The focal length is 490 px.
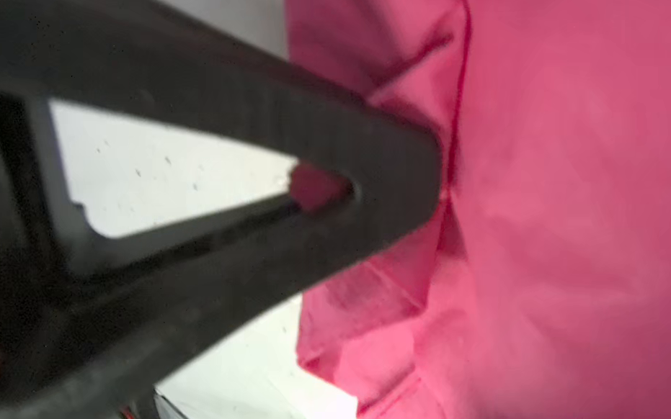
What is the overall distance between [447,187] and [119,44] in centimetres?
5.1

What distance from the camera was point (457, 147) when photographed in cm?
7.9

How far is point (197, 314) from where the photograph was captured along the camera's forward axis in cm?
7.6

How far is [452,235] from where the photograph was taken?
0.283 ft

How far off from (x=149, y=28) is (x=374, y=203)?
3.7 centimetres

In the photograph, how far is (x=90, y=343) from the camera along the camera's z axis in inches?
2.97

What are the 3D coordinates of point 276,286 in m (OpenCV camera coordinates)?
(-0.008, 0.011, 0.079)

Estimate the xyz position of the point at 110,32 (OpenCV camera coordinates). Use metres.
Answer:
(-0.023, -0.018, 0.058)

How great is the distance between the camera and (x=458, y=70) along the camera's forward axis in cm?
7.0

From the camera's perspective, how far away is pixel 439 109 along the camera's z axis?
0.244 ft

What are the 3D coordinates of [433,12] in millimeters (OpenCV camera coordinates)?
(14, -26, 67)

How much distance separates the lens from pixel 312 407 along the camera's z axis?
6.54 inches

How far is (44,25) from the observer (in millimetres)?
55

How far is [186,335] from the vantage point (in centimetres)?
7.6
